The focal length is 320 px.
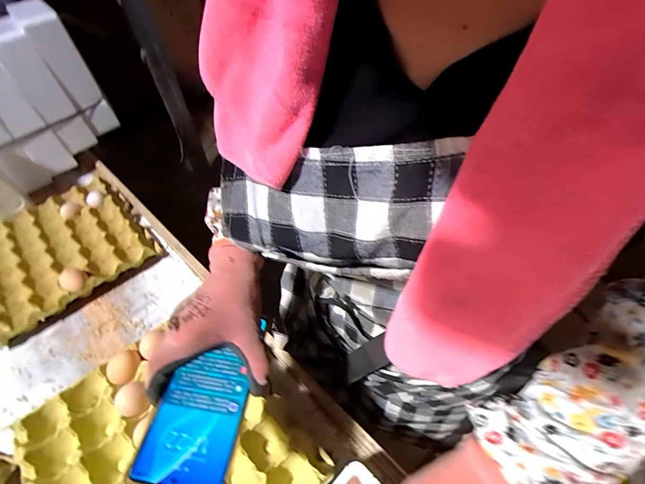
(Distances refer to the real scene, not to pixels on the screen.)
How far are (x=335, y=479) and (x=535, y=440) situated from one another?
0.210 meters

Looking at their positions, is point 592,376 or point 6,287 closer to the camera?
point 592,376

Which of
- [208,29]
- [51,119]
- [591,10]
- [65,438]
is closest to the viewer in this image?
[591,10]

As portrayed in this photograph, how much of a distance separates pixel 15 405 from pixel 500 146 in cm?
69.1

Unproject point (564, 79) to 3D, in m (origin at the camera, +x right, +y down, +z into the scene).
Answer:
(0.081, -0.054, 0.116)

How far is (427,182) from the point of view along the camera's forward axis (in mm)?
173

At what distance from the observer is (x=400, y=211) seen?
18.4cm

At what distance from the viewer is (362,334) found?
37.7 centimetres

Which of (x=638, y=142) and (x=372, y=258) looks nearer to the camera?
(x=638, y=142)

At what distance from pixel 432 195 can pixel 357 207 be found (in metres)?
0.047

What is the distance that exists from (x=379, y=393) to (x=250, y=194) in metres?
0.379

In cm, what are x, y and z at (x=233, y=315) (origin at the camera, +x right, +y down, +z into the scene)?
(-7.9, 6.5, 28.1)

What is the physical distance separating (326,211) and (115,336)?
1.691 feet

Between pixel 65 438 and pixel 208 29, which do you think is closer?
pixel 208 29

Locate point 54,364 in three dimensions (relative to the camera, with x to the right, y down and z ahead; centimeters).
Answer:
(-43.5, 19.9, 49.7)

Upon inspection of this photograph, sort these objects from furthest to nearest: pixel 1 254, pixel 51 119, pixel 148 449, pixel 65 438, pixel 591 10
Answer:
pixel 51 119, pixel 1 254, pixel 65 438, pixel 148 449, pixel 591 10

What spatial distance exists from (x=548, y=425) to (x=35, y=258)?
2.747ft

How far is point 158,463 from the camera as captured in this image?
236 millimetres

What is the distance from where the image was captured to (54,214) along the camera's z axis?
28.27 inches

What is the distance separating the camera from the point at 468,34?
6.20 inches

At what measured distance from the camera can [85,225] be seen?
2.175ft

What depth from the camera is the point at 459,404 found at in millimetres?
441

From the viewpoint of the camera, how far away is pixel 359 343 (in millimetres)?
392
